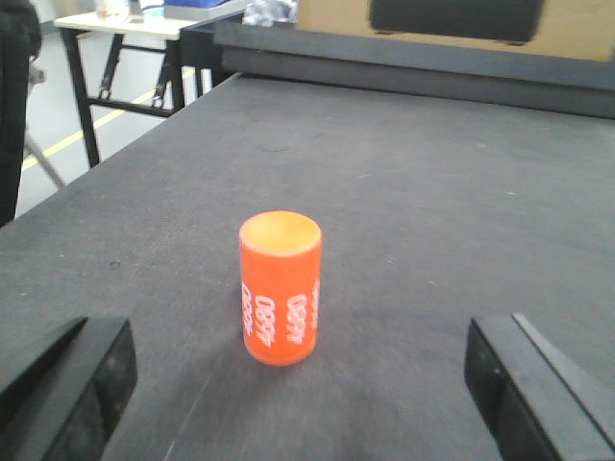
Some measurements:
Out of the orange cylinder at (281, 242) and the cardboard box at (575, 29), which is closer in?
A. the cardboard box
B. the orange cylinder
B.
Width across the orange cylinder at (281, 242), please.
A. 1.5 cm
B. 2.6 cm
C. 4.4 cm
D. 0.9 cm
C.
